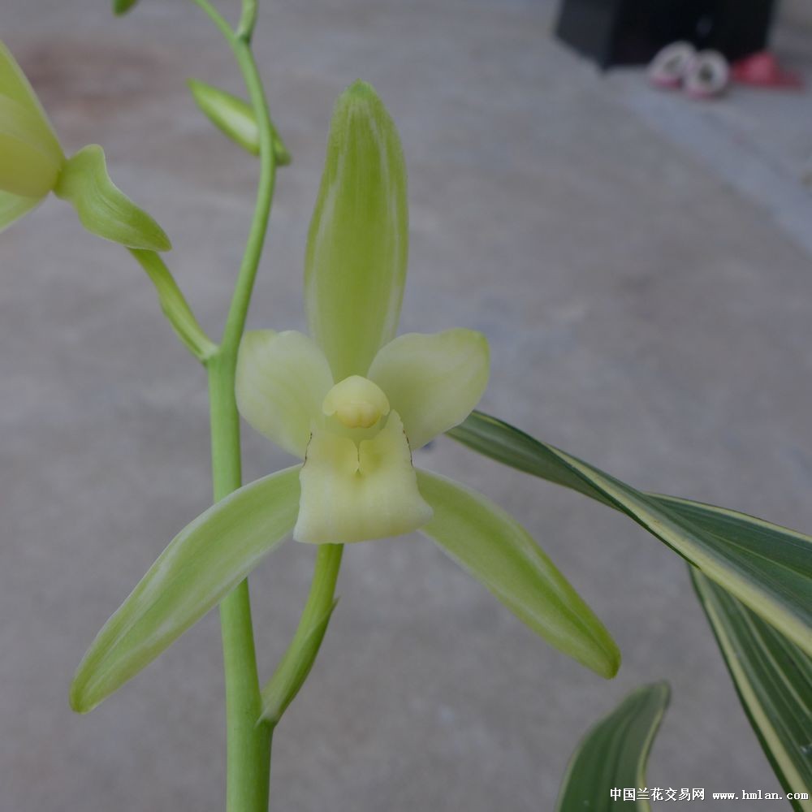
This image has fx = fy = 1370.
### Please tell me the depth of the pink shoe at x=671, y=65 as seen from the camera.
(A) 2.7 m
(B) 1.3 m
(A)

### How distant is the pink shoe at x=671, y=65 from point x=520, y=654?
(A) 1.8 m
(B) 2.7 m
(A)

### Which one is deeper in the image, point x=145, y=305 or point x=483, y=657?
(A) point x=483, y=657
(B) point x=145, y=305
(B)

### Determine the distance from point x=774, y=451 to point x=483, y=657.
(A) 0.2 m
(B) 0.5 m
(B)

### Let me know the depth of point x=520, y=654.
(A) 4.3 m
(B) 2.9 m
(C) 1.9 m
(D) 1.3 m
(D)

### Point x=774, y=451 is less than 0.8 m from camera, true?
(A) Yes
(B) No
(B)

